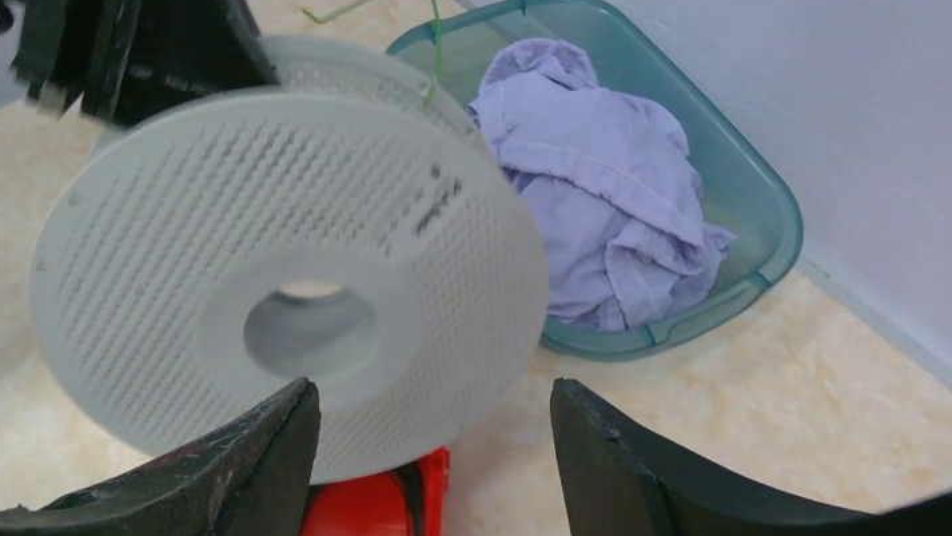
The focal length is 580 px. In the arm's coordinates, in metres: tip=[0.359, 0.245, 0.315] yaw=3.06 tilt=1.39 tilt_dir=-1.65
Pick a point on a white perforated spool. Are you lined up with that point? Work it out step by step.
White perforated spool: at (270, 190)
Spot straight below the gripper: (431, 530)
Error right in the picture ≈ -0.056 m
Error up in the picture ≈ 0.073 m
Picture right, in the arm's axes = (cos(yaw), sin(yaw)) = (cos(3.06), sin(3.06)) = (-0.997, 0.082)
Picture up, in the arm's axes = (-sin(yaw), cos(yaw)) = (-0.082, -0.997)
Move = error right × picture right + error up × picture up = -0.056 × (-0.997, 0.082) + 0.073 × (-0.082, -0.997) = (0.050, -0.077) m
Goal = tip + move = (0.359, 0.245) + (0.050, -0.077) = (0.409, 0.168) m
Length of the move = √(0.050² + (-0.077)²) = 0.092 m
Lined up (within 0.02 m)? 0.092 ≥ 0.02, so no
